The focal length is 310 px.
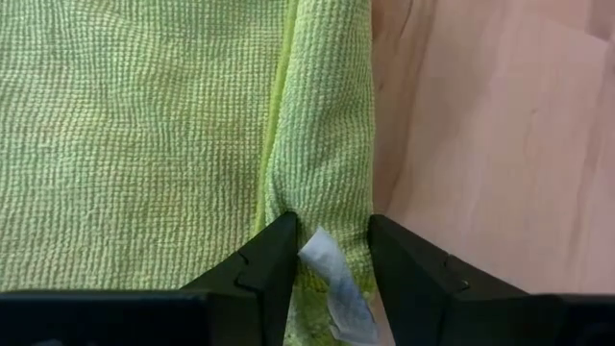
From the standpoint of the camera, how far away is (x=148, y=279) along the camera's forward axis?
0.101 metres

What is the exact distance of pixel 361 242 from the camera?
0.098 m

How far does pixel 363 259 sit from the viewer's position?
0.097 meters

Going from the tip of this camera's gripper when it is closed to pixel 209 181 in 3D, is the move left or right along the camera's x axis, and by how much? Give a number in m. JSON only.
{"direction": "left", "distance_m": 0.044}

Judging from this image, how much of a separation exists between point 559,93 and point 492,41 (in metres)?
0.032

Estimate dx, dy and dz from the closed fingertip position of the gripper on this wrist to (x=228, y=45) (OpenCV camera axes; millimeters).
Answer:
(-40, -66, 2)

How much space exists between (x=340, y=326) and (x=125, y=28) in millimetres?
123

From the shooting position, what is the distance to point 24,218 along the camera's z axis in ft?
0.324

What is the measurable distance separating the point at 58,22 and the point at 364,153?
0.113 metres

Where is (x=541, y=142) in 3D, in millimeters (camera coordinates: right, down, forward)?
(83, -12, 110)

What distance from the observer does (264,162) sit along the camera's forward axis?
0.106 metres

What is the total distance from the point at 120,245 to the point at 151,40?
71 mm

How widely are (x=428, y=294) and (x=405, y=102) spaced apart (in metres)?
0.062

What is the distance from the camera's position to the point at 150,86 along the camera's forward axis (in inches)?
4.16

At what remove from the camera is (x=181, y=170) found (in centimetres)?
10.5

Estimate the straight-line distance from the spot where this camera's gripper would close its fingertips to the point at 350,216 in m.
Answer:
0.014

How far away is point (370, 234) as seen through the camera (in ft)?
0.332

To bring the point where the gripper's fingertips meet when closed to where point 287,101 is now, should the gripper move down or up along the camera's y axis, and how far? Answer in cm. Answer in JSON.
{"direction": "up", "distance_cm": 4.2}

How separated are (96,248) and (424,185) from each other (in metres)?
0.109

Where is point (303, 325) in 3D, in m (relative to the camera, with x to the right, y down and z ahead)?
(-0.002, 0.047, 0.097)

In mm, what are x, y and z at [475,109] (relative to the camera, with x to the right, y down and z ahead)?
(57, -23, 107)

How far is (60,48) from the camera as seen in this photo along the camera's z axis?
0.345 feet
